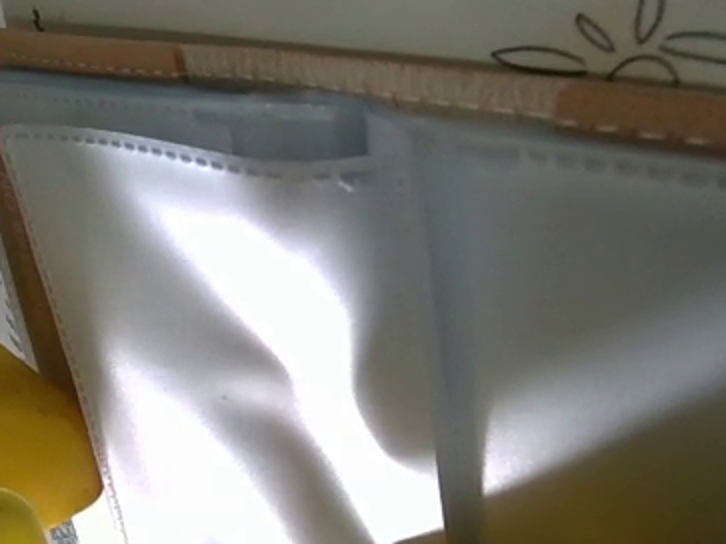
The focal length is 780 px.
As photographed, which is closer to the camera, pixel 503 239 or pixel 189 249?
pixel 503 239

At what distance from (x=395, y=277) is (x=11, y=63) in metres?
0.074

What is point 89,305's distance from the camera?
0.112 meters

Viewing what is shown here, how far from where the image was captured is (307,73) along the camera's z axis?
0.249 feet

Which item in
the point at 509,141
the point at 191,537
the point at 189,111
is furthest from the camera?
the point at 191,537

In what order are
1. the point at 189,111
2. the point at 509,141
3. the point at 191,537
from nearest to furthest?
1. the point at 509,141
2. the point at 189,111
3. the point at 191,537

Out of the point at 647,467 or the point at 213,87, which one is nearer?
the point at 647,467

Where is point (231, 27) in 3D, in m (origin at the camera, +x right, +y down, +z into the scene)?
(-0.014, -0.026, 0.084)

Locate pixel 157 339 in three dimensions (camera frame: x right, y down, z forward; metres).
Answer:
(-0.028, 0.009, 0.103)

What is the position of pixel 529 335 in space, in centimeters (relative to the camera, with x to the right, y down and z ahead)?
(1.4, 0.5, 6.7)

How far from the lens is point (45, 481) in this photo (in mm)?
117

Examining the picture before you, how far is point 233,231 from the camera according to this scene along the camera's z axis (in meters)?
0.084

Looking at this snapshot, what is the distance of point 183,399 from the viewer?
0.344 ft

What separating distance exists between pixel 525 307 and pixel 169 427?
63 millimetres

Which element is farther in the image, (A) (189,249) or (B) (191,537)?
(B) (191,537)

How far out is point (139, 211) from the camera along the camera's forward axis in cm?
9.4

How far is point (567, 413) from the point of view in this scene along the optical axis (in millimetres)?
67

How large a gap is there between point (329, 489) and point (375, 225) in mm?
36

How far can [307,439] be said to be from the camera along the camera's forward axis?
0.091m

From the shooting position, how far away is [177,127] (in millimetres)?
85

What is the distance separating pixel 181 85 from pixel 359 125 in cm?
2.7
